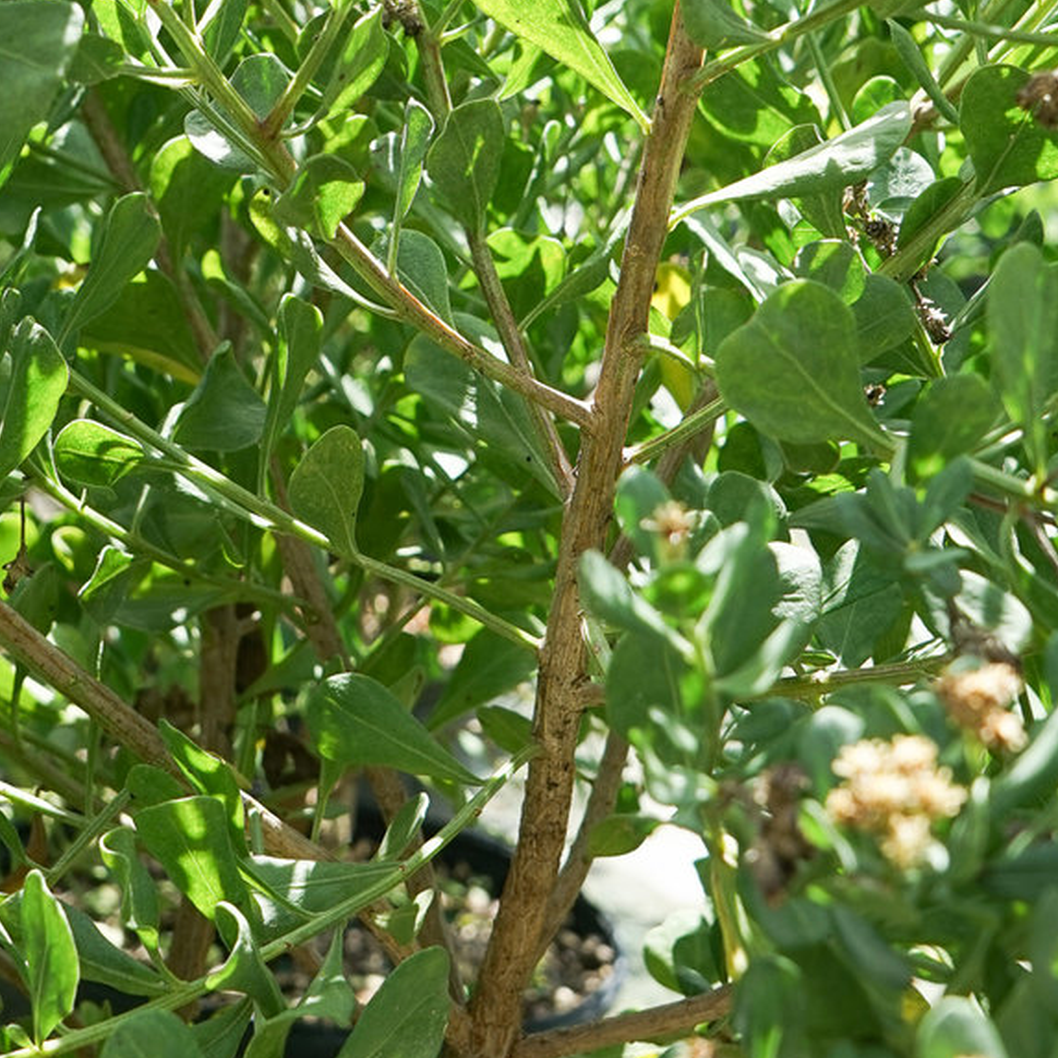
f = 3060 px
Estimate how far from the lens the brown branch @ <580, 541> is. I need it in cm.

84.6 centimeters

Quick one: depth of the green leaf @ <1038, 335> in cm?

68.0 centimeters

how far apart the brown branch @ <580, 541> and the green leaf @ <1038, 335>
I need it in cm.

19.8 centimeters

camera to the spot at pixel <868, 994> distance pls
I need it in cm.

62.3 centimeters

